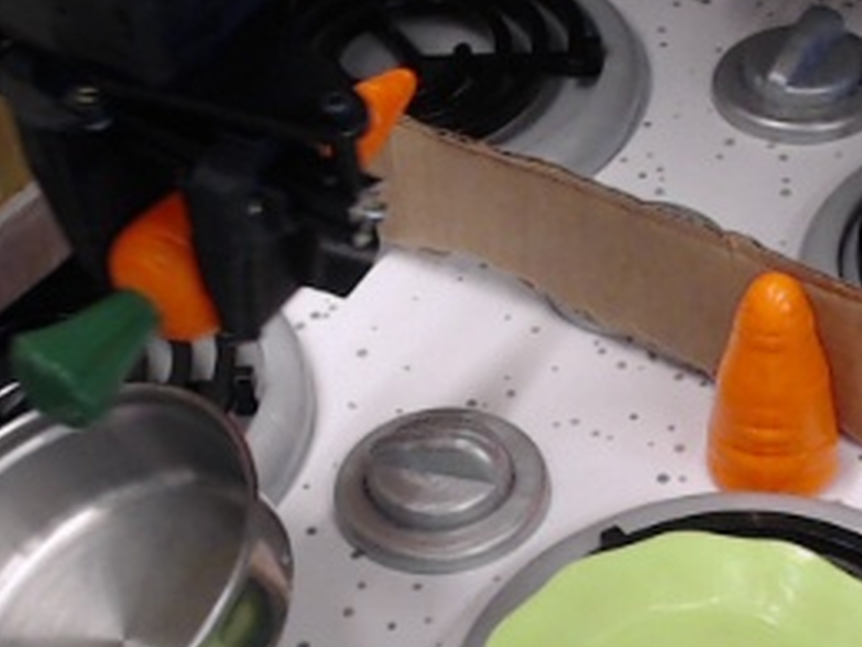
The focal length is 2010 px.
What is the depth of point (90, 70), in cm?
37.5
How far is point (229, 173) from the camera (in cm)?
37.8
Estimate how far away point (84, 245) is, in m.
0.425
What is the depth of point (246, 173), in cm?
37.8
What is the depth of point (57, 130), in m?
0.397
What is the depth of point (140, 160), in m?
0.425
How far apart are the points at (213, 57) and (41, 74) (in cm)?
4.3
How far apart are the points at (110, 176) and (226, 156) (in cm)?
4.8
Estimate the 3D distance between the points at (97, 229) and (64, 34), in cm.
5.5
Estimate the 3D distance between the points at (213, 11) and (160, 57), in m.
0.015
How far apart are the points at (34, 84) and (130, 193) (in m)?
0.037
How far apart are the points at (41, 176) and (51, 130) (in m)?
0.018
